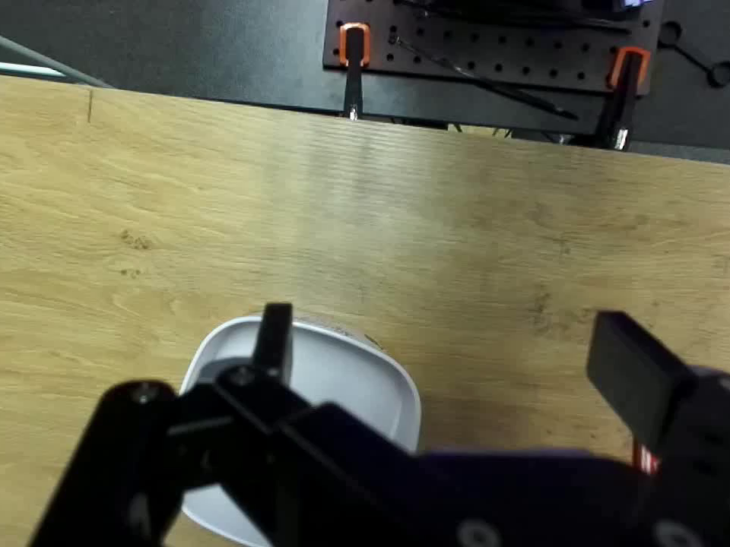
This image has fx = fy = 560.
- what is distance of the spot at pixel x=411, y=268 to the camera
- 44.7 cm
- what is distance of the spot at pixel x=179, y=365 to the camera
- 45.7 cm
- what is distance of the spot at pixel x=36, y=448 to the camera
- 46.4 cm
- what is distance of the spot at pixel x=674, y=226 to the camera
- 44.6 cm
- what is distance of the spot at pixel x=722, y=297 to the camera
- 45.5 cm
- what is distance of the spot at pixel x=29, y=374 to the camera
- 45.6 cm
